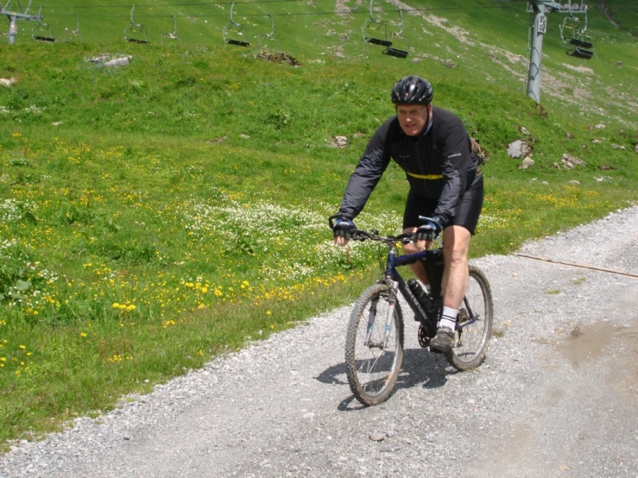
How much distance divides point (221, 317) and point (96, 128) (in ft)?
67.7

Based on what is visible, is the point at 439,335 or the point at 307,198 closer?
the point at 439,335

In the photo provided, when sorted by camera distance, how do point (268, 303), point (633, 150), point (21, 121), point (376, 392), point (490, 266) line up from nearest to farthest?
1. point (376, 392)
2. point (268, 303)
3. point (490, 266)
4. point (21, 121)
5. point (633, 150)

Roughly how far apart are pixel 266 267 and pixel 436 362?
6059 mm

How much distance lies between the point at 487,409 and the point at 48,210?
38.0 ft

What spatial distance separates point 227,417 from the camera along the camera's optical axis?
5.66 metres

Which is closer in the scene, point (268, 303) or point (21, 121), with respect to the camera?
point (268, 303)

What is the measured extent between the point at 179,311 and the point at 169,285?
1.83 m

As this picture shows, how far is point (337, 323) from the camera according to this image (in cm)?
830

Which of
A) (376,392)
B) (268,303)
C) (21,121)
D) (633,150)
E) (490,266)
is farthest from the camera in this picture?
(633,150)

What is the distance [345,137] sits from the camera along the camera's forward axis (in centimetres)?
2797

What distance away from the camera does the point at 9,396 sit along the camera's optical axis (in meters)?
5.92

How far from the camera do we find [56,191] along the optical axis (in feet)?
54.9

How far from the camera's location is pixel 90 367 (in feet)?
22.2

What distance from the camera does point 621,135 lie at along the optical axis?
114ft

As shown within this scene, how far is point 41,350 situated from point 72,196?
32.4 feet

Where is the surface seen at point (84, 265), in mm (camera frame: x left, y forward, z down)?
(3961, 11578, 444)

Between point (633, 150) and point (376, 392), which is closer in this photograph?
point (376, 392)

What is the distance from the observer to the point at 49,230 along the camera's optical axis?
13367mm

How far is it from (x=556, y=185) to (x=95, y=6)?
191 ft

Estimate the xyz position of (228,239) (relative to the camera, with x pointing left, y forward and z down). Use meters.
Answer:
(1.88, 14.23, 0.01)

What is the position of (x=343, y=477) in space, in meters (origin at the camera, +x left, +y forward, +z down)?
(-0.16, 4.60, 1.60)

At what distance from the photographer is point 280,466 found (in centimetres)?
477
